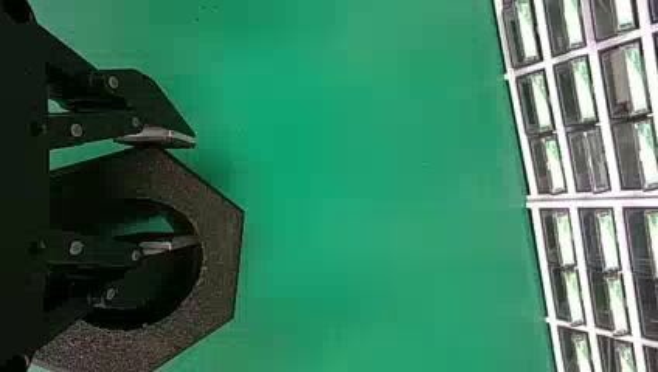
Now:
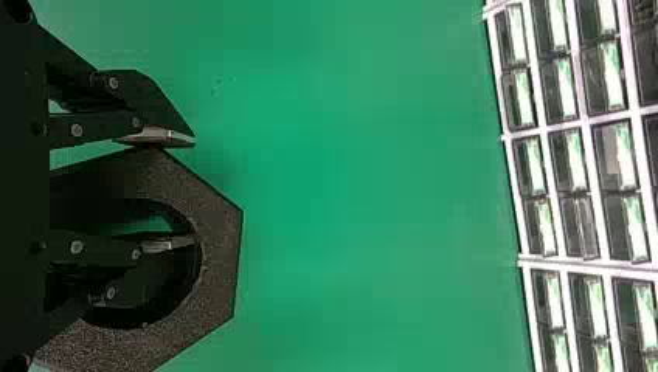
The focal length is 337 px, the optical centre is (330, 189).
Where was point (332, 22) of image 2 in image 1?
out of view
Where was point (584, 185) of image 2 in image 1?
[592, 115]
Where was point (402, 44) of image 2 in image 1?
out of view
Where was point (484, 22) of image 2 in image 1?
out of view
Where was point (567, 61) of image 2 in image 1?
out of view
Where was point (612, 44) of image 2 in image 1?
out of view
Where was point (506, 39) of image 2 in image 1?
out of view
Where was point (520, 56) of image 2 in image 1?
out of view
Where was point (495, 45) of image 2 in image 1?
out of view
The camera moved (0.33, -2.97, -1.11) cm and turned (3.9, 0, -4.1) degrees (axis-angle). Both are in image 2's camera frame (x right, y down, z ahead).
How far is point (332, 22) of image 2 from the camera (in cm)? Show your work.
Same point in image 1: out of view, so can't triangulate
Depth by eye ≈ 29.2 cm
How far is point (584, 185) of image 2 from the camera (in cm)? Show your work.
Same point in image 1: (592, 115)
Lens distortion: small
Without the rotation = (592, 115) rotated by (-3.9, 0, 4.1) degrees = (593, 157)
Parallax in y = 157 - 185 = -28 px
Pixels from centre = 157 - 189 = -32 px
Depth = (focal length * move down - pixels from centre * move ahead) / parallax = (337 * (-2.97) - (-32) * (-1.11)) / (-28) = (-1000.89 - 35.52) / (-28) = -1036.41 / (-28) = 37.0 cm
